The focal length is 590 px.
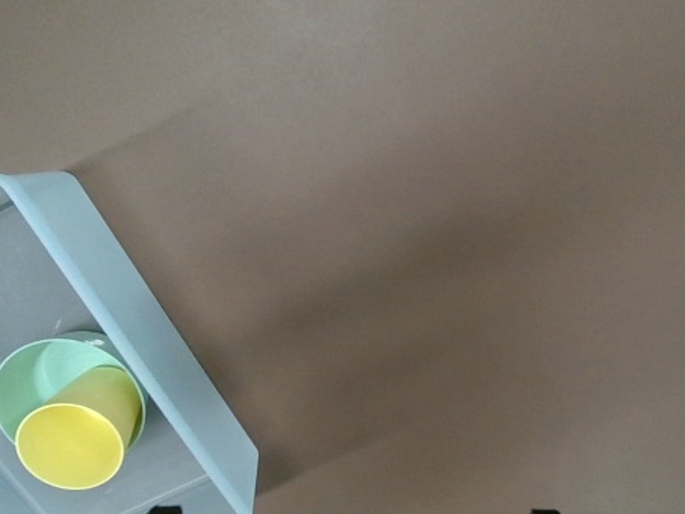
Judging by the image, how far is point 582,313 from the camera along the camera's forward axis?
0.508m

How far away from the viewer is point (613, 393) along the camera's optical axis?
52.9 centimetres

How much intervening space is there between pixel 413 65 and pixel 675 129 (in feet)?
0.725

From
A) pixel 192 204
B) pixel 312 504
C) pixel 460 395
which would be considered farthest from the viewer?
pixel 312 504

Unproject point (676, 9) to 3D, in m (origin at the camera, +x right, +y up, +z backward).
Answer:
(0.257, 0.191, -0.440)

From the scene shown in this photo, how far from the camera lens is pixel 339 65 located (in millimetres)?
459

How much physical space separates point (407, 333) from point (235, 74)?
9.99 inches

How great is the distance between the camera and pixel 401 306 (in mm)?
510

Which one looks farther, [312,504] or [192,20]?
[312,504]

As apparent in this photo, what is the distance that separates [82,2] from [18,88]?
8.2 cm

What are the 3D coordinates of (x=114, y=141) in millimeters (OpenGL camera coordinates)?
(-176, 89, -480)

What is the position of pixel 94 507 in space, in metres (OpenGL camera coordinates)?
(-0.240, -0.244, -0.574)

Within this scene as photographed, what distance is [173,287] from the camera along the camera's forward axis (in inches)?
20.13

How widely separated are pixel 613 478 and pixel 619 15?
1.405 ft

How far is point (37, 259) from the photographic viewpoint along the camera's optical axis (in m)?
0.507

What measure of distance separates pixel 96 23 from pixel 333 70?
17.5 centimetres

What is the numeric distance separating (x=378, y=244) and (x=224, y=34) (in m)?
0.198

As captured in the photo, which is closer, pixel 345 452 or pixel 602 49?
pixel 602 49

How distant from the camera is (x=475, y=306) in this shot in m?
0.508

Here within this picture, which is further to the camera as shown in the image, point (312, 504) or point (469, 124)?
point (312, 504)

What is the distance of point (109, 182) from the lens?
1.603 ft

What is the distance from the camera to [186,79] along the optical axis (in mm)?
466

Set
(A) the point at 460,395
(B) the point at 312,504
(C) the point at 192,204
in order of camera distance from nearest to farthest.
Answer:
(C) the point at 192,204, (A) the point at 460,395, (B) the point at 312,504
